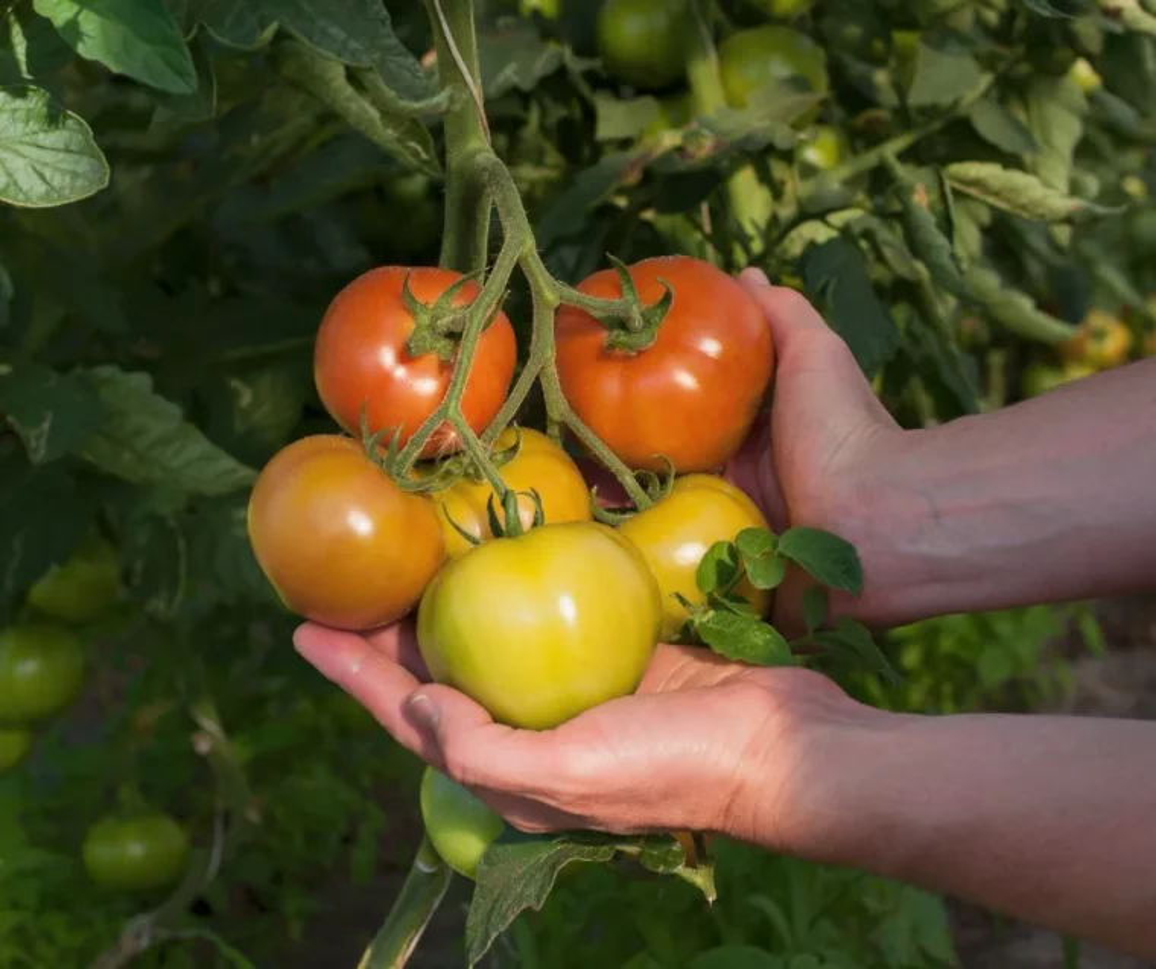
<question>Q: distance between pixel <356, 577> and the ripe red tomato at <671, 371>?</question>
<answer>12.4 cm</answer>
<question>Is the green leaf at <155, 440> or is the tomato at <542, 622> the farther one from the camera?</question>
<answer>the green leaf</answer>
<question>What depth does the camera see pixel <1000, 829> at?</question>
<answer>53.6 cm</answer>
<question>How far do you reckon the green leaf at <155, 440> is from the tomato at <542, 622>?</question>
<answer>17.2 cm</answer>
